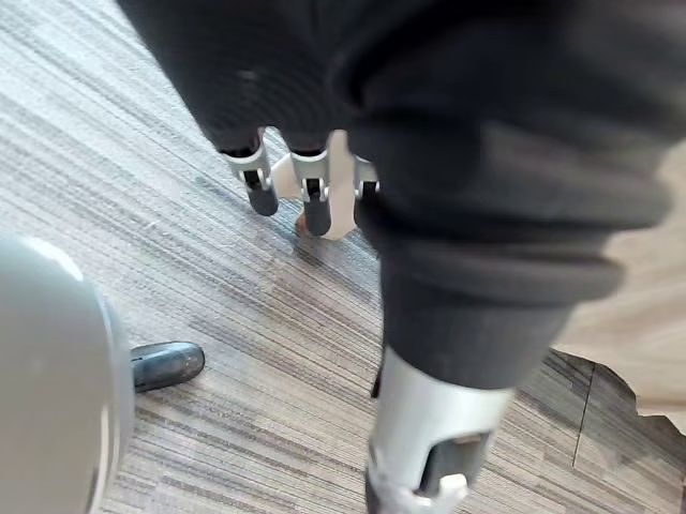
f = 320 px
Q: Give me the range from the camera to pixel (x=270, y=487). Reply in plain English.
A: That's 52.3 centimeters.
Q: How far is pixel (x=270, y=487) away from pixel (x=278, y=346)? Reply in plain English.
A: About 22.3 centimeters, straight-line.
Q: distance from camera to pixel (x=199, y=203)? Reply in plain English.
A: Roughly 53.4 centimeters from the viewpoint.
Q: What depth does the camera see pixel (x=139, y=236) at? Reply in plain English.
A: 49.0 centimeters, roughly.
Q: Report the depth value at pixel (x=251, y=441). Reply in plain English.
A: Depth: 52.1 centimeters.
